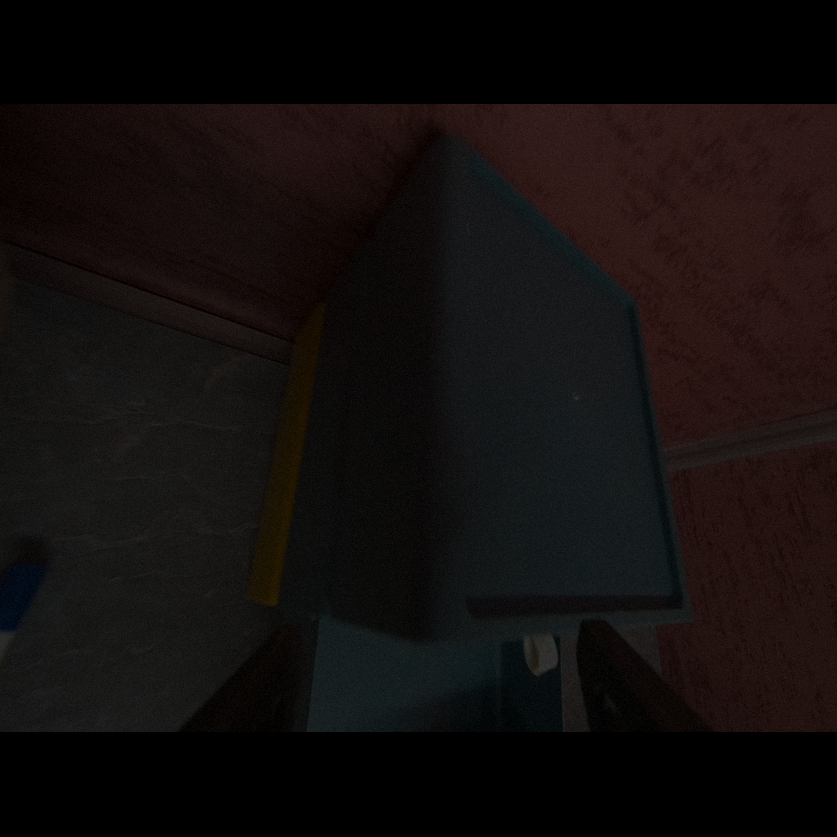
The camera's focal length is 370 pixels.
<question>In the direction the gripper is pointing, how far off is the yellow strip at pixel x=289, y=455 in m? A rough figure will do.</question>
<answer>Approx. 0.16 m</answer>
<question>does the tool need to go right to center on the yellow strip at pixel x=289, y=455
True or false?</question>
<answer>False</answer>
